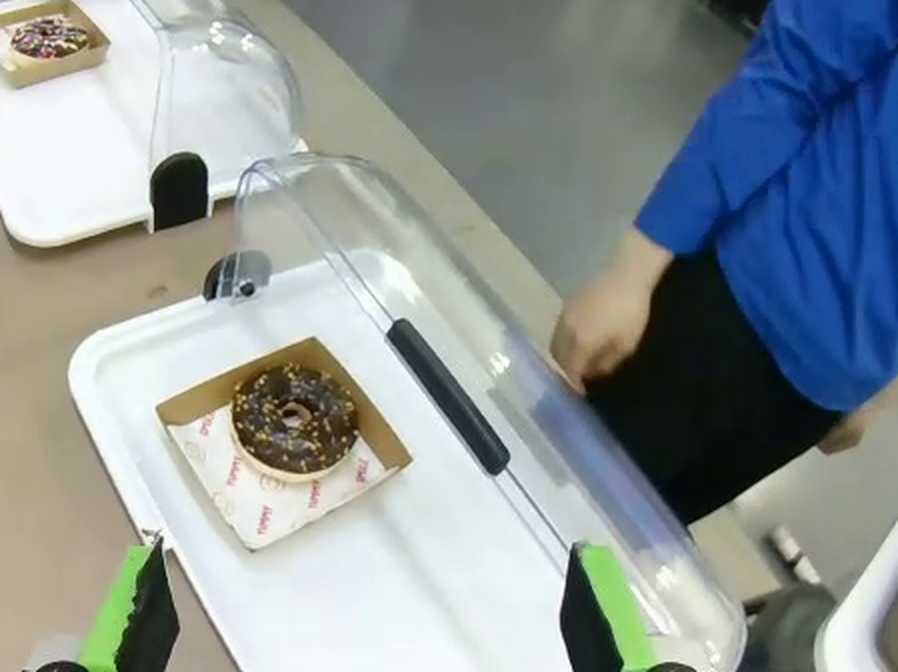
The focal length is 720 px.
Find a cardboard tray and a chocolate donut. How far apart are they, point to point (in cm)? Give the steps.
Cardboard tray: at (25, 71), depth ~ 69.5 cm
Chocolate donut: at (293, 411), depth ~ 52.6 cm
Offset in the image plane ~ 47.5 cm
Depth offset = 69.5 - 52.6 = 16.9 cm
Straight-line distance = sqrt(offset in the image plane**2 + depth offset**2) = sqrt(47.5**2 + 16.9**2) = 50.4 cm
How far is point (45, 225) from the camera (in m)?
0.604
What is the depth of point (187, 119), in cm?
58.1
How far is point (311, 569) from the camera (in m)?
0.480
